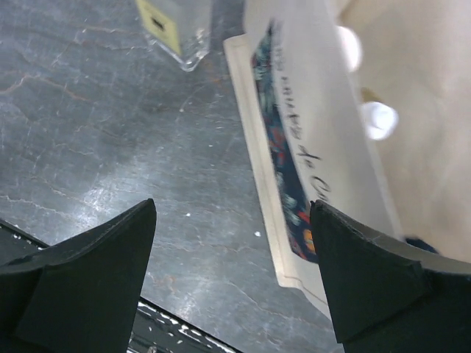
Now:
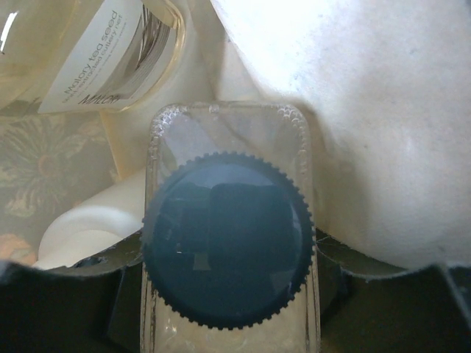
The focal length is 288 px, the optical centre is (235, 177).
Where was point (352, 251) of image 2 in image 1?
on the gripper
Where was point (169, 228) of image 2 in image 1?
moved
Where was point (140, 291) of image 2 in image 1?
on the gripper
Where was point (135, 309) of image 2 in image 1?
on the gripper
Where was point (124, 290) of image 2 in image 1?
on the gripper
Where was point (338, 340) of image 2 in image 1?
on the gripper
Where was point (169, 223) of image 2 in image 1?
moved
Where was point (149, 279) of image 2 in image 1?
on the gripper
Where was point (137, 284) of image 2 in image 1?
on the gripper
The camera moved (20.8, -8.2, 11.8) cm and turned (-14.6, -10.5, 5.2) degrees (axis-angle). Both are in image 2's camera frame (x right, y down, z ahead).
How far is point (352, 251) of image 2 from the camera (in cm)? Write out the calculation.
Match in image 1: it moves with the camera, so can't triangulate
Depth ≈ 8.5 cm
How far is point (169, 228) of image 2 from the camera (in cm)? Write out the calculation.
Match in image 1: it moved, so can't triangulate
Depth ≈ 7.7 cm
